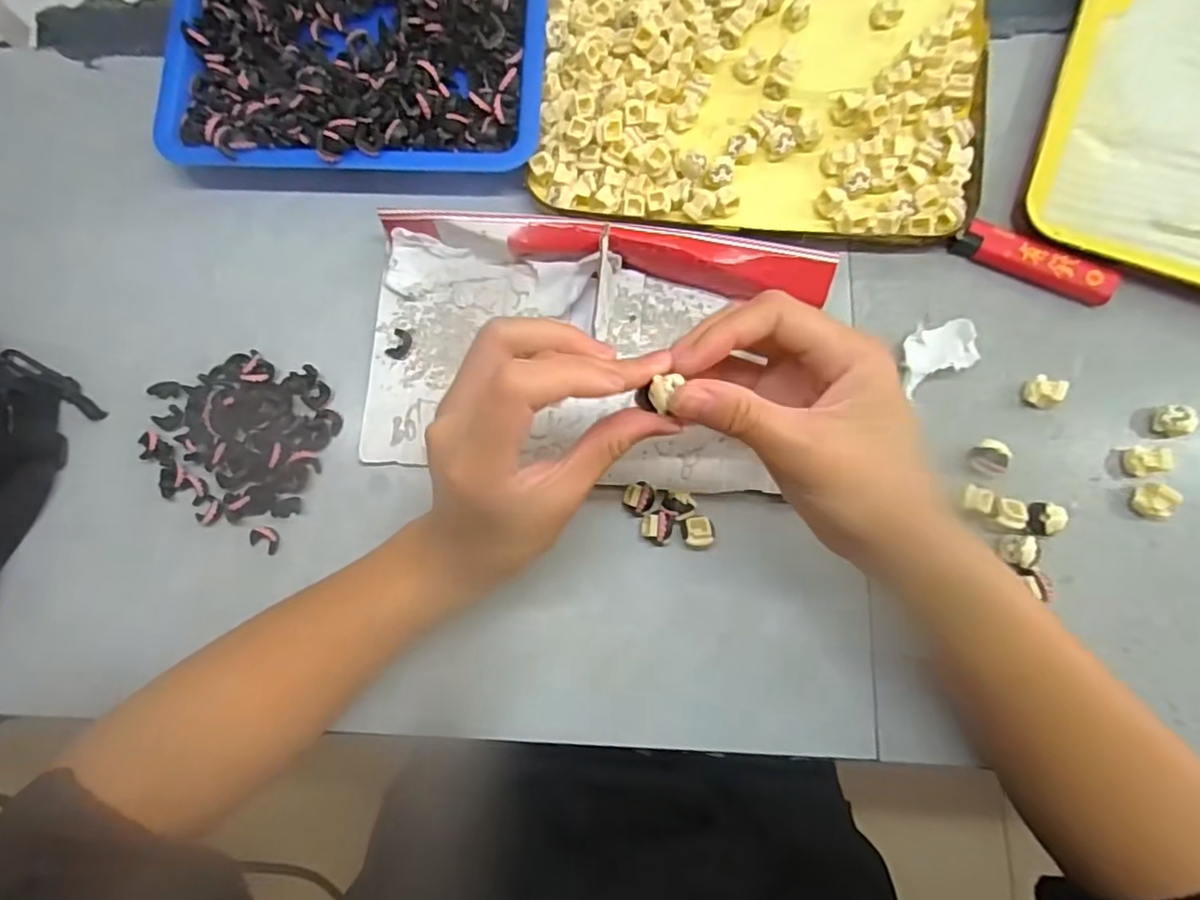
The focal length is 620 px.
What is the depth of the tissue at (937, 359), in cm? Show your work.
Edges: (901, 370), (976, 331)
True size ~ 4.4 cm
Size in the image = sqrt((976 - 901)**2 + (370 - 331)**2) = 85 px
Distance = focal length * true size / size in the image = 620 * 4.4 / 85 = 32.1 cm
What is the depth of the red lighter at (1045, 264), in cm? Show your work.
Edges: (960, 235), (1115, 293)
True size ~ 8.7 cm
Size in the image = sqrt((1115 - 960)**2 + (293 - 235)**2) = 165 px
Distance = focal length * true size / size in the image = 620 * 8.7 / 165 = 32.7 cm
